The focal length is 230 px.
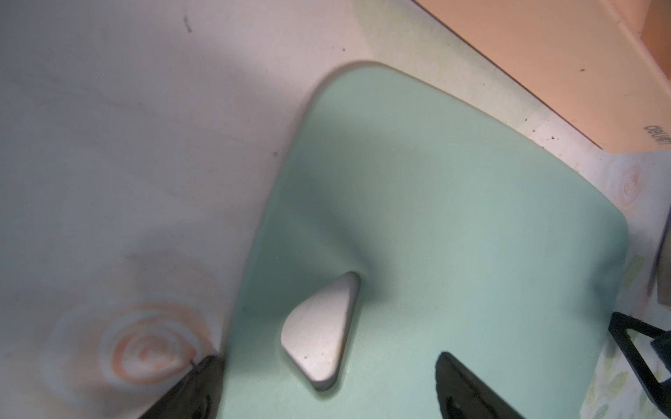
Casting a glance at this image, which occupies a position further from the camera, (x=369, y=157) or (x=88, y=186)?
(x=369, y=157)

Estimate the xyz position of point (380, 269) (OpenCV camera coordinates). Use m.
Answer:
(0.025, 0.026, 0.118)

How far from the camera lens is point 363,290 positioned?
0.12 meters

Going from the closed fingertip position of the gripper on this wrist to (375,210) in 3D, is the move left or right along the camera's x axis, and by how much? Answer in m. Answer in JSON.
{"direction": "right", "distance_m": 0.021}

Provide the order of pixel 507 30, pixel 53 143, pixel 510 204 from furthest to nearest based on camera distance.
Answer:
1. pixel 510 204
2. pixel 507 30
3. pixel 53 143

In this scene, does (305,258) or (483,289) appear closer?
(305,258)

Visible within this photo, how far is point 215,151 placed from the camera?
8.4cm

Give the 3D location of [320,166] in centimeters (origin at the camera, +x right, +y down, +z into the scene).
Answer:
(-0.4, -1.9, 9.9)

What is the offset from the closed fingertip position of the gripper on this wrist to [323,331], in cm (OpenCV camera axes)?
(-0.4, 0.2, 1.7)

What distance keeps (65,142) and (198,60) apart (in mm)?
45

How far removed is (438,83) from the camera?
0.12 m

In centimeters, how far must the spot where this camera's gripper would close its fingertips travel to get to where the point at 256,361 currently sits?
3.4

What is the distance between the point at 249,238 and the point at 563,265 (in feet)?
0.76

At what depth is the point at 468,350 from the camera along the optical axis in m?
0.15

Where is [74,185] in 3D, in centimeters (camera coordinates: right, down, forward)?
(-7.8, -0.8, 7.1)

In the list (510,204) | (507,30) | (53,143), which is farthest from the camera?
(510,204)

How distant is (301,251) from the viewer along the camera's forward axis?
4.00 inches

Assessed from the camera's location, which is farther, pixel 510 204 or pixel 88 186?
pixel 510 204

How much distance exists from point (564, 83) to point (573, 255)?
0.14m

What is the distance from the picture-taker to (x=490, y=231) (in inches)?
5.63

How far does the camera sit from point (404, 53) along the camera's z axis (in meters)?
0.10

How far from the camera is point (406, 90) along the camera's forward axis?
0.354ft

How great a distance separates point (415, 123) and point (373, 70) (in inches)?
1.18

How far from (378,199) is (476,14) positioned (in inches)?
3.12

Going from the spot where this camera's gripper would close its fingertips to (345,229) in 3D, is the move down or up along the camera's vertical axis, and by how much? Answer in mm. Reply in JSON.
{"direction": "up", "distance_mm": 44}

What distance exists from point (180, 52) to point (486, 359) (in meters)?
0.23

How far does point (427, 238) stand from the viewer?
12.5 cm
